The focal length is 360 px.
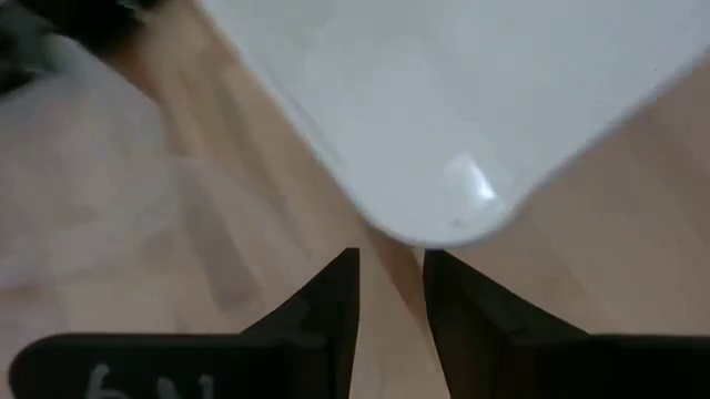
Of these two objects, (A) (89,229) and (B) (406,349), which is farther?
(A) (89,229)

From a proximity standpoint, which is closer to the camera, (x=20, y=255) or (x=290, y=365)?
(x=290, y=365)

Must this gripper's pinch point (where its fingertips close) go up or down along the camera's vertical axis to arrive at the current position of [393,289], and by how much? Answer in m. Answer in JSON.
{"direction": "down", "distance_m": 0.046}

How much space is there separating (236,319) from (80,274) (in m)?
0.16

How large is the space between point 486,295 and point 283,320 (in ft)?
0.13

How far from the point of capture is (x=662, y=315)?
0.19 meters

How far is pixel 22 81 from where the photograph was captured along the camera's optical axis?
1.167 ft

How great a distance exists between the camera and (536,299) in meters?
0.20

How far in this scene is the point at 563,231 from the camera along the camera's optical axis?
207 millimetres

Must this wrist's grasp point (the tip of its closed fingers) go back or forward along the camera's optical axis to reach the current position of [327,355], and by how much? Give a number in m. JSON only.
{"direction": "back", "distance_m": 0.051}

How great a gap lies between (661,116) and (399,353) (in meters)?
0.22

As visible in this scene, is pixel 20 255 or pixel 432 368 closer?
pixel 432 368

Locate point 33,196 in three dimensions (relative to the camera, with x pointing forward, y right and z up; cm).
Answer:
(34.6, -31.4, 0.5)

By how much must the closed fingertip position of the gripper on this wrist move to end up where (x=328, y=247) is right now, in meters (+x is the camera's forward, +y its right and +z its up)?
(0.168, -0.033, -0.017)

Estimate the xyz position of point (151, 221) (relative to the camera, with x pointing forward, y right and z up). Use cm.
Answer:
(31.4, -18.1, -1.7)

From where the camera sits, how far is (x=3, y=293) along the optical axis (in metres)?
0.33

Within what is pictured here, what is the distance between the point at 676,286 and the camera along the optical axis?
191 millimetres

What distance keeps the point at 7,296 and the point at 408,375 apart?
0.37m

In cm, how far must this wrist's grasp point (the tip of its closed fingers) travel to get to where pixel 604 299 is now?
15.7

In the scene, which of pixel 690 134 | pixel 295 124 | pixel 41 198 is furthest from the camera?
pixel 41 198

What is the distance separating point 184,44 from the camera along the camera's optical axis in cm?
33.7

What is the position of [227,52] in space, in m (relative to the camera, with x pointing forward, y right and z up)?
(0.325, -0.118, 0.135)

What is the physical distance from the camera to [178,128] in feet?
1.06

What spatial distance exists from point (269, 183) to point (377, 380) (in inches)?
6.76

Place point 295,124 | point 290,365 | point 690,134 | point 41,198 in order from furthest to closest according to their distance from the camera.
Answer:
point 41,198, point 295,124, point 690,134, point 290,365

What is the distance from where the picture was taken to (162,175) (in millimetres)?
319
